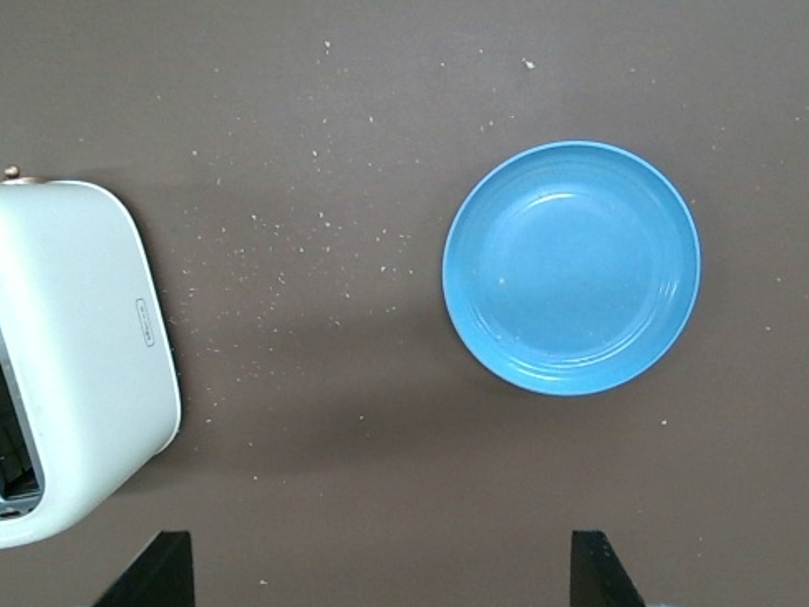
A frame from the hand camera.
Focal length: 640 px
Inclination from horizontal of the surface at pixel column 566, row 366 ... 23 degrees
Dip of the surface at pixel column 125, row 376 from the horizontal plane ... 90 degrees
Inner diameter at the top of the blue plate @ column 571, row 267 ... 18.6 centimeters
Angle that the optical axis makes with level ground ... 79 degrees
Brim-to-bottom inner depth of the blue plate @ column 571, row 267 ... 1.7 centimeters
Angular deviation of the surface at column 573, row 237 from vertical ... 88 degrees
